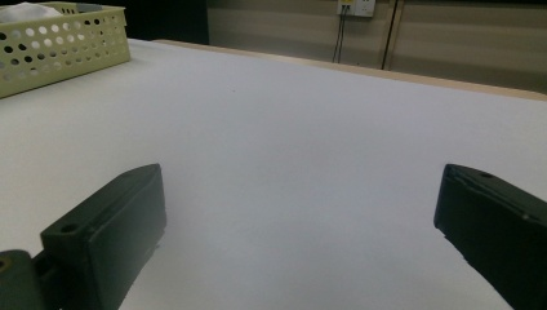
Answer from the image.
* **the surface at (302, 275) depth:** 15.2cm
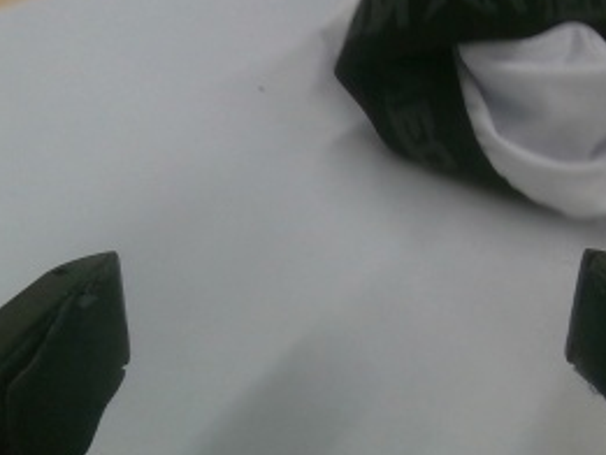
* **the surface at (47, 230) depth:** 17.7cm
